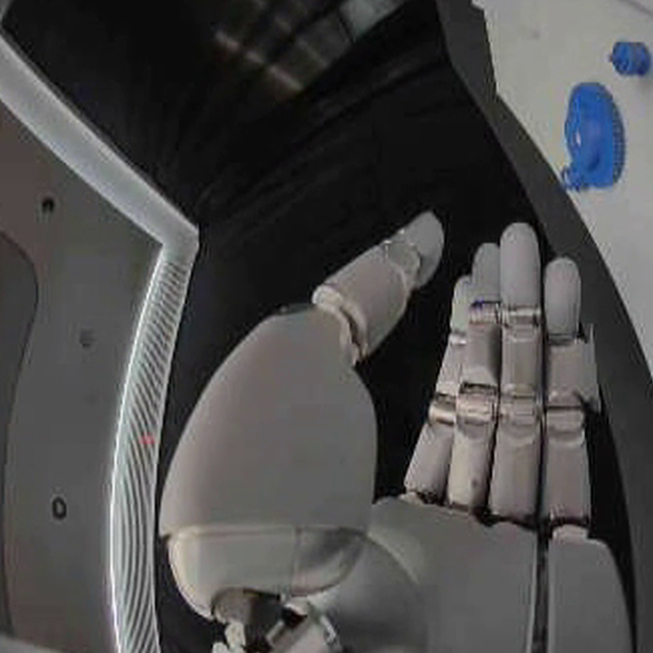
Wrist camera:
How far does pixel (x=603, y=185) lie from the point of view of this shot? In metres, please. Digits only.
0.11
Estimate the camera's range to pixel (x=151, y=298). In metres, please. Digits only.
1.48
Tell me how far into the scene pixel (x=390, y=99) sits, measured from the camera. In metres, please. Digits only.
1.06
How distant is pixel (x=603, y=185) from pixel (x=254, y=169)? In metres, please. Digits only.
1.70
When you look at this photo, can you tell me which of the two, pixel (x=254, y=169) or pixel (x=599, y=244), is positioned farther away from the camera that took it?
pixel (x=254, y=169)
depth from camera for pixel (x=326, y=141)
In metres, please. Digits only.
1.24
